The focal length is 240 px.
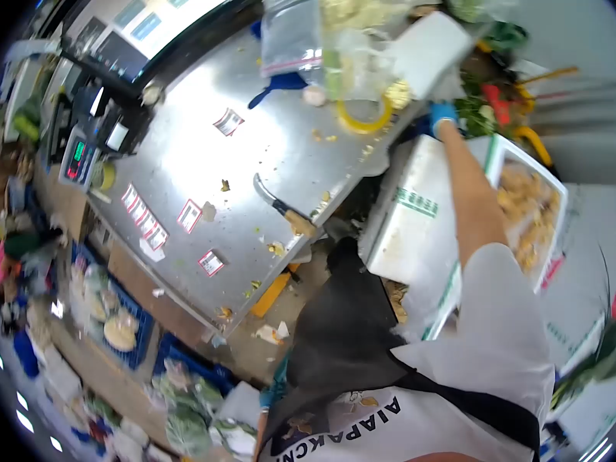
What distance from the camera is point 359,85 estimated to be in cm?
36.5

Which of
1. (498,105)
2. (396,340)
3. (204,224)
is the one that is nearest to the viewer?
(396,340)

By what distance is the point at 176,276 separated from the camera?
0.579 metres

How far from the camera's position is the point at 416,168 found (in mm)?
598

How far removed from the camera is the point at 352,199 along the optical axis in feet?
4.067

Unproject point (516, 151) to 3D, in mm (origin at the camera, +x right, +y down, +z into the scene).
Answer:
(480, -187, 365)

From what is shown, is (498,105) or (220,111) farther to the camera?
(498,105)

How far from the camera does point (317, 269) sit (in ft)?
4.668

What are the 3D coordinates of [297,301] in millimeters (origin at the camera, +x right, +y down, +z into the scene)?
(-69, 444, 1458)

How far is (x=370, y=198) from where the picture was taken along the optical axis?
121.8 cm

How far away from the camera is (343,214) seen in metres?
1.279

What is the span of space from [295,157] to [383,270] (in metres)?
0.411

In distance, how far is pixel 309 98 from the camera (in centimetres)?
43.0

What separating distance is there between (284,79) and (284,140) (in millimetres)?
138

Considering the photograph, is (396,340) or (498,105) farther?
(498,105)

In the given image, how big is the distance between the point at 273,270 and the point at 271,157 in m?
0.253

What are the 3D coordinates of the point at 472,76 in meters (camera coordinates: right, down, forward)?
(0.982, -0.947, 0.947)

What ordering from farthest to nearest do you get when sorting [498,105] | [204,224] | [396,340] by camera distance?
[498,105] → [204,224] → [396,340]

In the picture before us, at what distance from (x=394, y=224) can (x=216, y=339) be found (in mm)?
1519

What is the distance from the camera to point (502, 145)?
14.43 inches

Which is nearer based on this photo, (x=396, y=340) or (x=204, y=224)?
(x=396, y=340)

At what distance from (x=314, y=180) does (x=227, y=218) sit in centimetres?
21.8

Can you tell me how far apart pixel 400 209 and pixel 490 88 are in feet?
4.068
